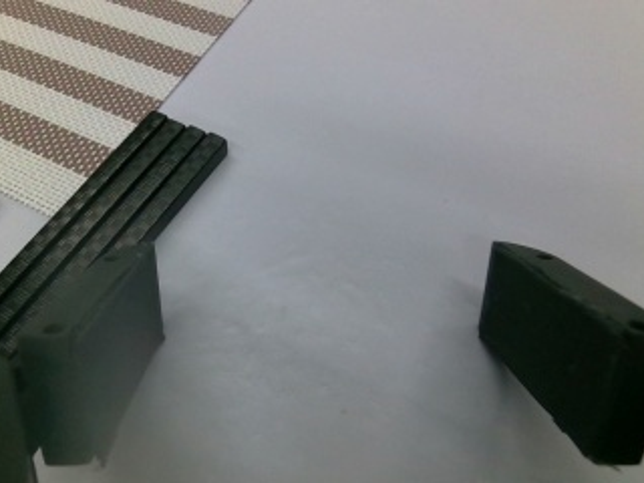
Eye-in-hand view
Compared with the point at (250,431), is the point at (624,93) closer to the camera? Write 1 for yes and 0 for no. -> 0
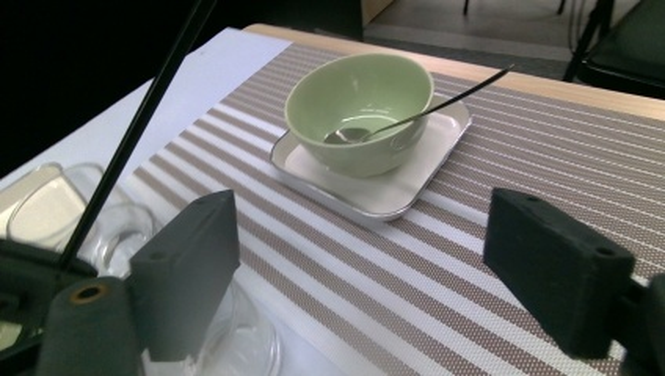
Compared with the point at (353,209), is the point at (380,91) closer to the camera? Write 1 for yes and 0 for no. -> 0
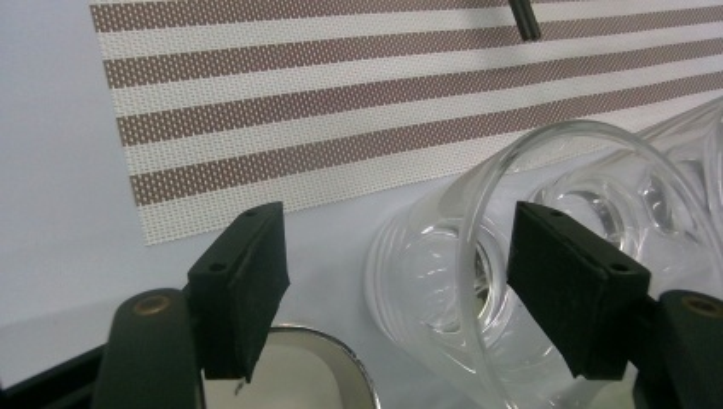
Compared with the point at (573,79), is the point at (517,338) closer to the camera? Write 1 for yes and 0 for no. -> 1
